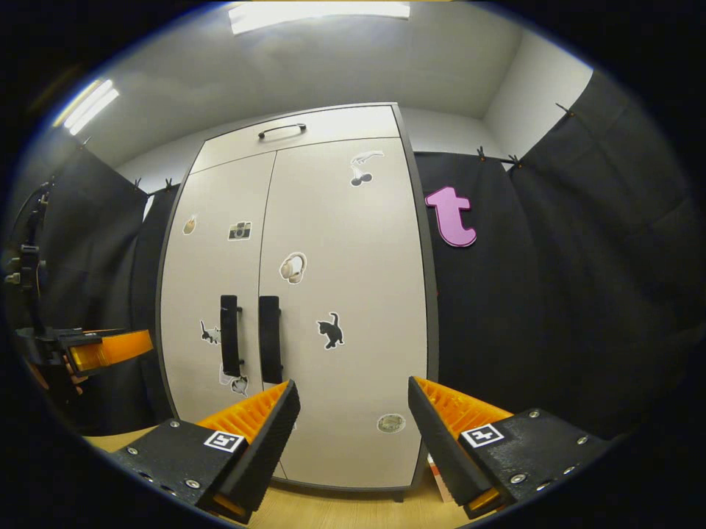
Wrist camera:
Pick the nearer of pixel (405, 114) and pixel (515, 371).
Pixel (515, 371) is in front.

depth from camera for pixel (504, 275)
(in cm) Roughly is fine.
Somewhere near 70 cm.

Find the depth of pixel (517, 211). (in cm) Roughly is fine.
I'd estimate 74 cm.

Pixel (250, 265) or pixel (357, 403), which one's closer?
Pixel (357, 403).

Give me the direct distance from pixel (515, 371) to pixel (357, 403). (in cm) Roughly is fine.
About 67 cm.

Between pixel (504, 275) and pixel (405, 114), how far is it (cm)? Roughly is fine.
My estimate is 148 cm.

